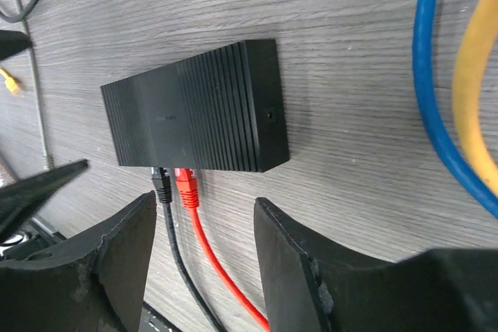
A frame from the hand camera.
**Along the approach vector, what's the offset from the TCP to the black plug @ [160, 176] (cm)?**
5.9 cm

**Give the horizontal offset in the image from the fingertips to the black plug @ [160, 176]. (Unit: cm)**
3.4 cm left

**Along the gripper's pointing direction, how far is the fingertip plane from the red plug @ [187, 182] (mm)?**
43 mm

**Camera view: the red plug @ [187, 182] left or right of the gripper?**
left

